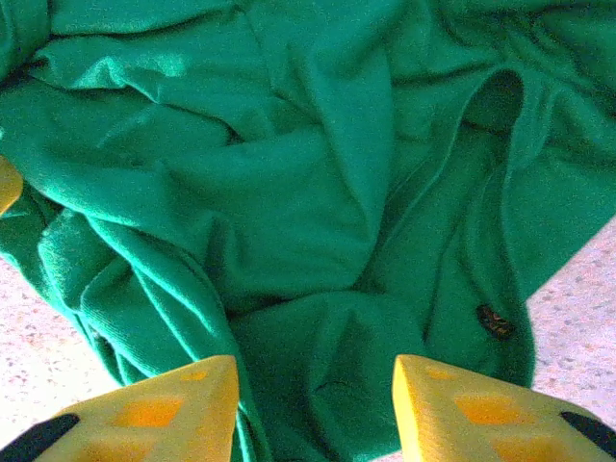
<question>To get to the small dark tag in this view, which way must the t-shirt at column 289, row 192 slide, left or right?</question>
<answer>right</answer>
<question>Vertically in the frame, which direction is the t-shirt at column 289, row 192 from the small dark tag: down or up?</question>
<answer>up</answer>
